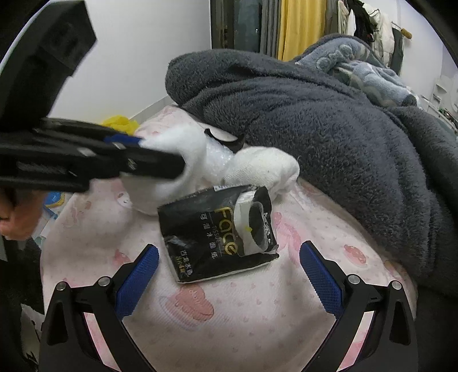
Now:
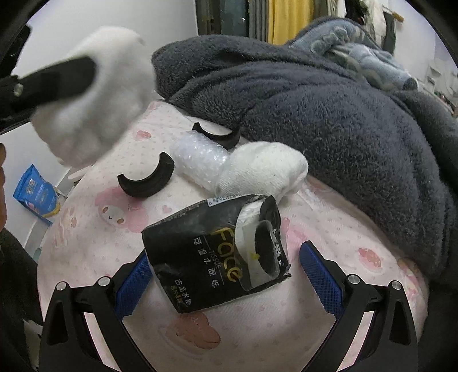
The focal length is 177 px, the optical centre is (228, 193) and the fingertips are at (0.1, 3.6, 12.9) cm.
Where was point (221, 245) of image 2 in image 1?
[222, 222]
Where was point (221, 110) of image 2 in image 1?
[229, 119]
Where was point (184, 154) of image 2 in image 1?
[195, 153]
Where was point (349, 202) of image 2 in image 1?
[339, 205]
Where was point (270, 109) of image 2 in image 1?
[272, 120]
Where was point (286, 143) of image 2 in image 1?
[283, 149]
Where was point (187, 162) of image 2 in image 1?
[197, 159]
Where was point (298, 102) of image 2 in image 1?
[295, 115]
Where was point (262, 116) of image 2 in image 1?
[264, 126]
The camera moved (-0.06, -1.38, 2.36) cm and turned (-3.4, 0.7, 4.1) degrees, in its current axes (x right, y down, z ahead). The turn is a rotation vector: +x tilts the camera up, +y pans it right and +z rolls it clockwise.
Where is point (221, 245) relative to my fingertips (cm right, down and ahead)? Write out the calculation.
In image 1: (222, 222)
Lens distortion: small
Without the rotation = (222, 222) rotated by (3.4, -0.7, -4.1) degrees = (222, 212)
Disparity in y = 212 - 245 = -33 px
Pixels from centre = 212 - 193 = 19 px
Depth = (focal length * move down - pixels from centre * move ahead) / disparity = (177 * (-1.38) - 19 * 2.36) / (-33) = (-244.26 - 44.84) / (-33) = -289.1 / (-33) = 8.8 cm
Right of the camera = (x - centre x) * depth / focal length = (221 - 228) * 8.8 / 177 = -0.3 cm
Down from the camera = (y - centre y) * depth / focal length = (245 - 193) * 8.8 / 177 = 2.6 cm
From the fingertips = (right, down, depth) - fingertips = (-0.3, 2.6, 8.8) - (0.1, 3.6, 12.9) = (-0.4, -1.0, -4.1) cm
Between the fingers? no
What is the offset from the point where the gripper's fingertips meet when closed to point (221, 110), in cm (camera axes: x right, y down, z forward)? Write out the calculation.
In image 1: (229, 119)
Lens distortion: small
Without the rotation = (229, 119) rotated by (3.4, -0.7, -4.1) degrees = (221, 107)
Disparity in y = 107 - 110 = -3 px, too small to triangulate
Estimated depth ~ 18.9 cm
Right of the camera ~ -0.8 cm
Down from the camera ~ -9.6 cm
From the fingertips = (right, down, depth) - fingertips = (-0.8, -9.6, 18.9) - (0.1, 3.6, 12.9) = (-0.9, -13.2, 6.0) cm
Between the fingers? no
